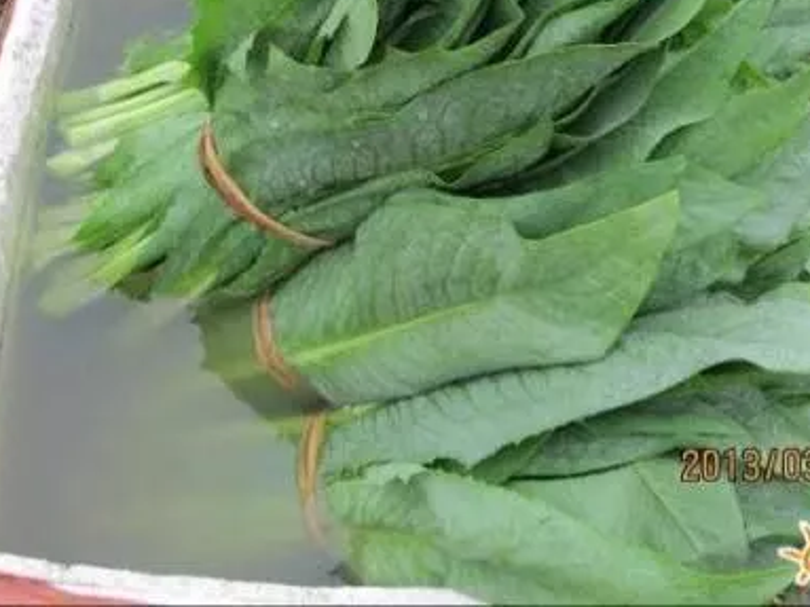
### Is the vegetable stem @ <134, 119> further back in the scene than the green leaf @ <614, 381>?
Yes.

### Relative to the camera, is the spot at <100, 457> nearer than the spot at <555, 337>?
No.

### Estimate the camera's range to the spot at <650, 432>. (in mm) A rough figure will do.
1081

### For this image, is the spot at <350, 117> less than 2400 millimetres away from the camera?
Yes.

